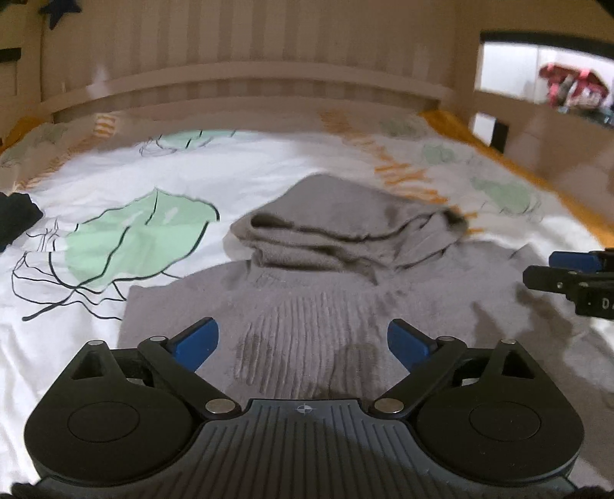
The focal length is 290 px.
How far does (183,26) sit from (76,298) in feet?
3.52

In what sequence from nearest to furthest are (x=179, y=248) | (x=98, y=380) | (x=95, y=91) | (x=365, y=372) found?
1. (x=98, y=380)
2. (x=365, y=372)
3. (x=179, y=248)
4. (x=95, y=91)

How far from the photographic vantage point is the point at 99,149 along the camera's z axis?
641 mm

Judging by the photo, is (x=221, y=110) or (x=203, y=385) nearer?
(x=203, y=385)

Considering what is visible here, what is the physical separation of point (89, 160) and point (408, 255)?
0.77m

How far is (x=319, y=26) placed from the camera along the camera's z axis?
81.9 centimetres

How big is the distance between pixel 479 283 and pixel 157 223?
1.271 feet

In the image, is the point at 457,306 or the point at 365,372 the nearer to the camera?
the point at 365,372

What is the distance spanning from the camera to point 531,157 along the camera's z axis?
2.176 ft

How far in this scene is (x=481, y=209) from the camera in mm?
400

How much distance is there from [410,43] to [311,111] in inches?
21.95

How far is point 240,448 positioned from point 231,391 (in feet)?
0.37

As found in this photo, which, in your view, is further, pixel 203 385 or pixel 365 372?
pixel 365 372

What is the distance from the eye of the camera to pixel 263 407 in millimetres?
60

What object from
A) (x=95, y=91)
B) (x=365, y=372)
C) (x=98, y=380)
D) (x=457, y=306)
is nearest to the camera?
(x=98, y=380)

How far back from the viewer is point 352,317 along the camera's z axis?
0.20 metres

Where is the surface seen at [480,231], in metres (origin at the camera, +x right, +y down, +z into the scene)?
(0.249, -0.035, 0.342)

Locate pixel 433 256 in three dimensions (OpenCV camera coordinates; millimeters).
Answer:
(135, 0, 273)

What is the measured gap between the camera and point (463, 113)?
3.114ft

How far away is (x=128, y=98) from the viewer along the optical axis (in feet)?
2.76

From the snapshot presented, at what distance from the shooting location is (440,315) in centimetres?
20.6

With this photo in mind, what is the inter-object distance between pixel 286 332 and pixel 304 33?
1.10 m

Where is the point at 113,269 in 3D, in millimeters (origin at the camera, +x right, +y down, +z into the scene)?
(-194, 14, 247)
